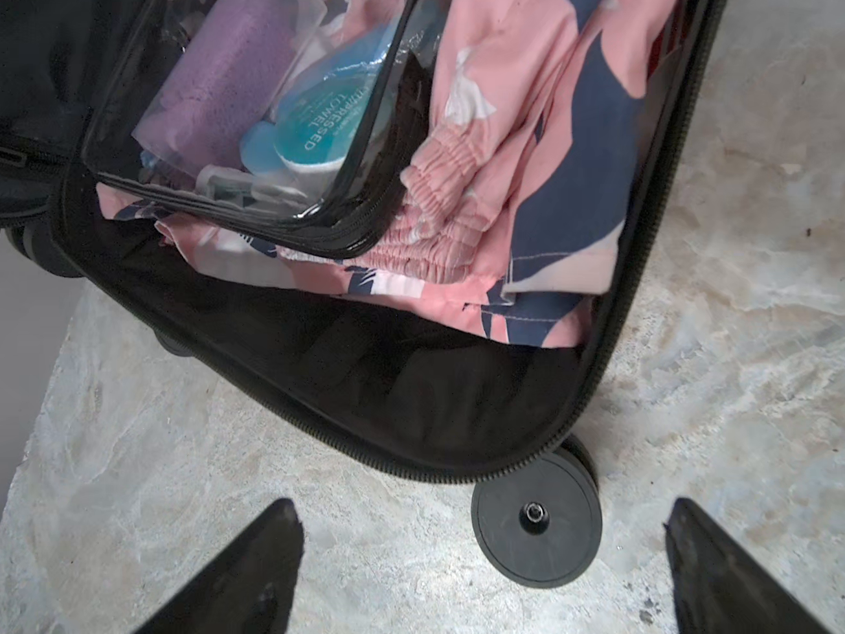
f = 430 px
[request] From the tips of the fingers, how far is it to the pink garment at (553, 78)?
1) 12.2 cm
2) 5.7 cm
[reply] 1
